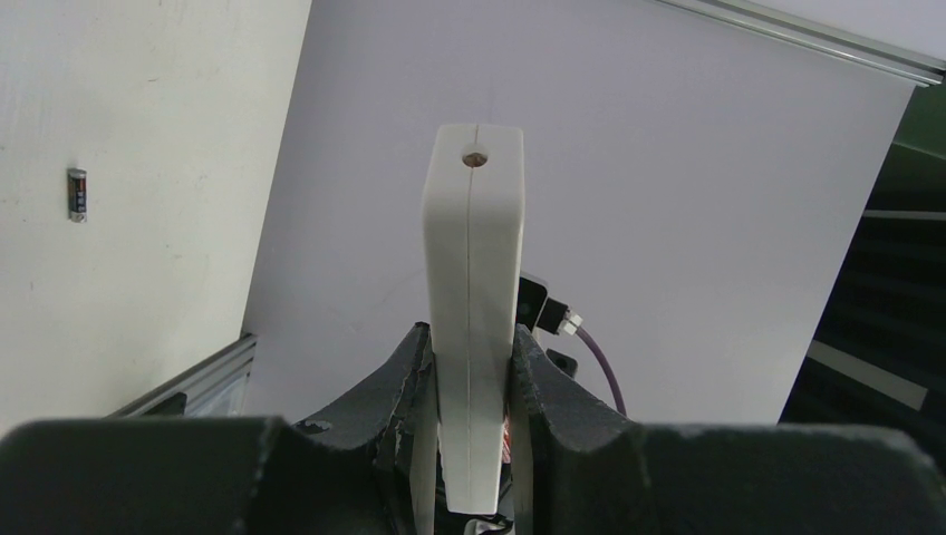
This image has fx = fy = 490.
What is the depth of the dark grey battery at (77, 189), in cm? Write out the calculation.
Physical size ≈ 4.3 cm
Opposite edges: (77, 169), (77, 222)
Size in the image = 222 - 169 = 53 px
Distance from the camera = focal length × physical size / size in the image = 490 × 4.3 / 53 = 39.8 cm
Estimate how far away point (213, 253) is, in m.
0.608
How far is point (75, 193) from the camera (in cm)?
37.1
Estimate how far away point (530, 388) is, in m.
0.092
